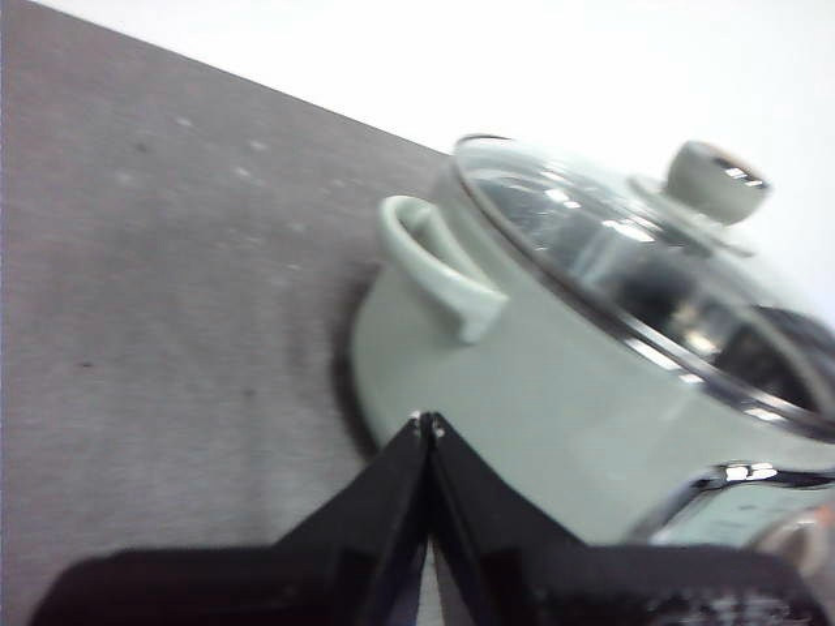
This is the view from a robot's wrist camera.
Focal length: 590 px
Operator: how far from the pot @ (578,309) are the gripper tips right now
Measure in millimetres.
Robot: 98 mm
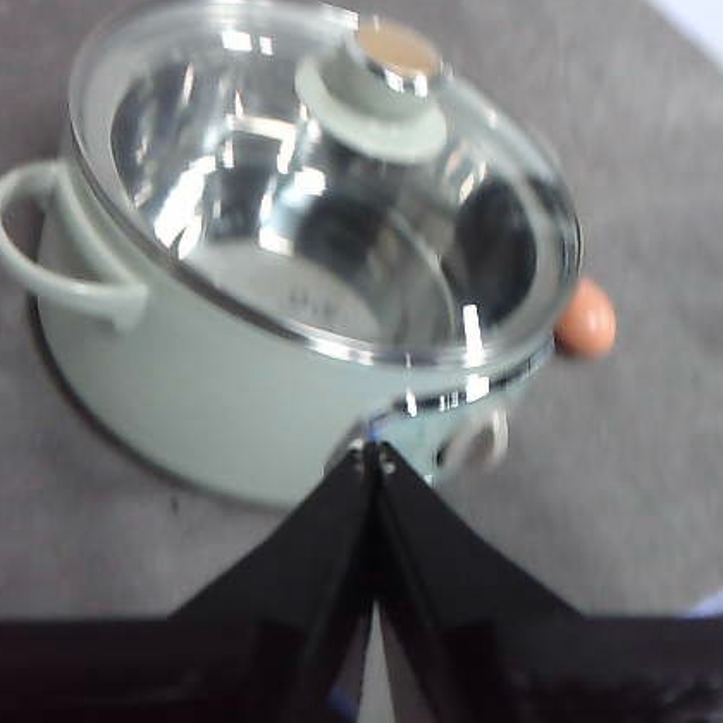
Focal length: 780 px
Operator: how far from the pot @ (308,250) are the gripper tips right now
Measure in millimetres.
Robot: 358 mm
